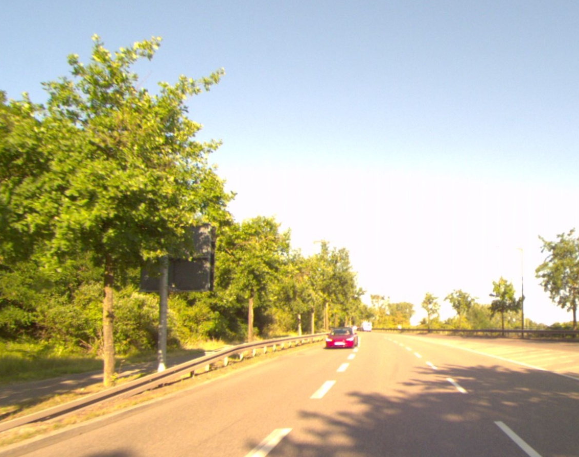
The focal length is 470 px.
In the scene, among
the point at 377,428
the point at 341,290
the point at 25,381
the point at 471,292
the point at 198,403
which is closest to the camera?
the point at 377,428

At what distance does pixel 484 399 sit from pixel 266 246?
1531 cm

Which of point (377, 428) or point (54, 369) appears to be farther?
point (54, 369)

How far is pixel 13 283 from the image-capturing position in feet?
66.0

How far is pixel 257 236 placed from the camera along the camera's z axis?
2456 centimetres

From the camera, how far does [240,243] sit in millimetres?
23577

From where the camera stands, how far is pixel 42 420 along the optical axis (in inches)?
317

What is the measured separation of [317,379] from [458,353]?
1092 cm

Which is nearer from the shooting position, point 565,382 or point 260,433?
point 260,433

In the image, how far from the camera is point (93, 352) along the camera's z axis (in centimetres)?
2046

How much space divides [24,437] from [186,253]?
6.62m

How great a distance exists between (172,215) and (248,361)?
10353 millimetres

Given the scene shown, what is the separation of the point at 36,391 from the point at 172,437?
662 cm

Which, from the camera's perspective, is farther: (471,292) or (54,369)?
(471,292)

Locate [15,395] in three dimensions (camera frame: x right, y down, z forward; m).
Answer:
(-6.12, 3.98, 12.21)

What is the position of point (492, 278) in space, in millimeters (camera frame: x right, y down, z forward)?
(20809, 4599, 44769)

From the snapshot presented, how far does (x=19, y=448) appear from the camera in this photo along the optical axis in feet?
22.8

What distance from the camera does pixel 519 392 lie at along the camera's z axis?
9231 mm

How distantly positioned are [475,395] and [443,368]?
20.1 feet

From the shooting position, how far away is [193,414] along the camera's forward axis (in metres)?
9.53

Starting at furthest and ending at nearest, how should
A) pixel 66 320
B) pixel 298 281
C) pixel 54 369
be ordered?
pixel 298 281 > pixel 66 320 > pixel 54 369

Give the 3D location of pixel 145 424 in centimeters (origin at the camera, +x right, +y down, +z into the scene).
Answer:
(-256, 360, 895)

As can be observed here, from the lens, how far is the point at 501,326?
167ft
